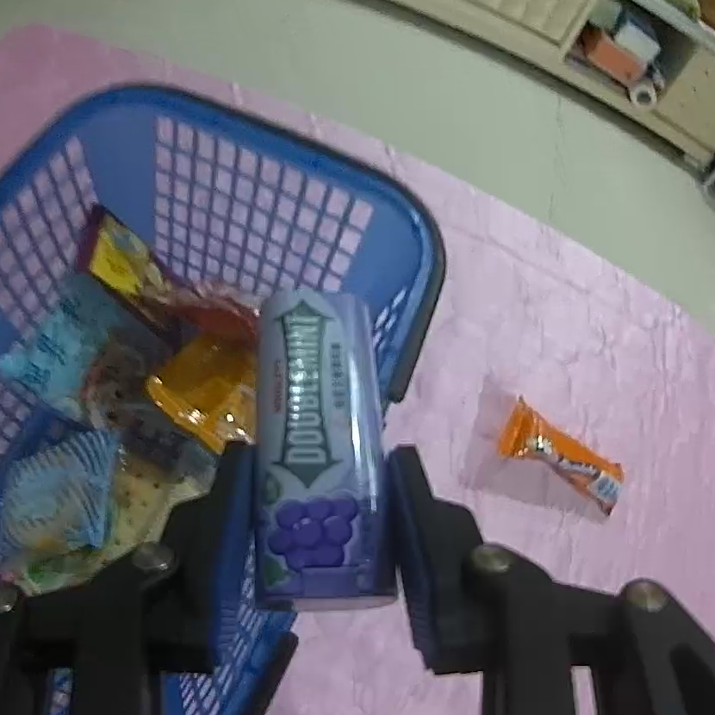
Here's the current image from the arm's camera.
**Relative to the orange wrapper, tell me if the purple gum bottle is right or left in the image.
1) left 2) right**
1)

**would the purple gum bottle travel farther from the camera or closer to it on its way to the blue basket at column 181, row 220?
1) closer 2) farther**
2)

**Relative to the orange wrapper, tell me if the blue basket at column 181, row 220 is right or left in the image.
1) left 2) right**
1)

